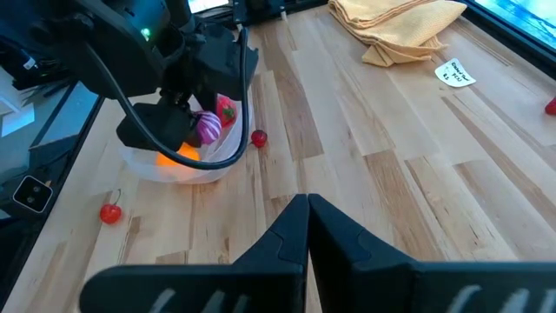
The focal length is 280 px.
How far apart sideways are the gripper tips and the red fruit located at (259, 137), and in what direction?

Left by 4.4 cm

How far apart sideways are the gripper tips and the white tag located at (450, 73), and in what direction?

Right by 24.2 cm

How far apart sideways are the gripper tips and the red toy located at (110, 209), and in what direction?

Left by 23.4 cm

Quick one: depth of the white tag located at (450, 73)?

42.5 cm

Does the TCP fall short of the red toy located at (110, 209) after 10 cm along its heading? True or false?

True

